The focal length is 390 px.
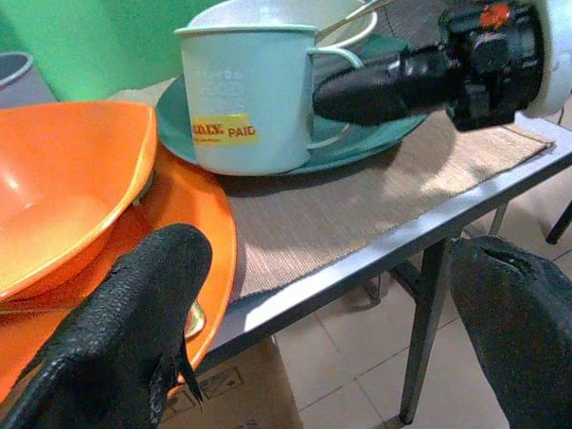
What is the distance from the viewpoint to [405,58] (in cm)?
17.2

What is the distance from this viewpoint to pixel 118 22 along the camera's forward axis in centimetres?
36.6

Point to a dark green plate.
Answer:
(385,128)

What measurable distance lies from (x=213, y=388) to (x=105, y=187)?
12.36 inches

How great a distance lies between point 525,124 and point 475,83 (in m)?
0.14

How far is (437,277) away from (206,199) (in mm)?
287

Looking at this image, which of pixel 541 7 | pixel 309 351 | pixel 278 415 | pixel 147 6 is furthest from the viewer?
pixel 309 351

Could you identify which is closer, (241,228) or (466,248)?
(466,248)

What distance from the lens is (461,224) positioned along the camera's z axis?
0.756ft

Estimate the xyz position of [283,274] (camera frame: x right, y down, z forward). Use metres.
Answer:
(-0.001, 0.034, 0.216)

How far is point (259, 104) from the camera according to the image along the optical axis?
0.670 feet

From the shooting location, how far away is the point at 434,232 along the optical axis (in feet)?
0.73

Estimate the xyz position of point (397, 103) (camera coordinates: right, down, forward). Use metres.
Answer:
(0.053, -0.053, 0.181)

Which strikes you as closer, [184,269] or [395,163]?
[184,269]

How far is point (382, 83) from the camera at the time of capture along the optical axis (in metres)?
0.18

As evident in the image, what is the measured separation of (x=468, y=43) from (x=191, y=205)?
0.586 feet

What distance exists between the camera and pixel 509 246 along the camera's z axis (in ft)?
0.28

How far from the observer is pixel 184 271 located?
85mm
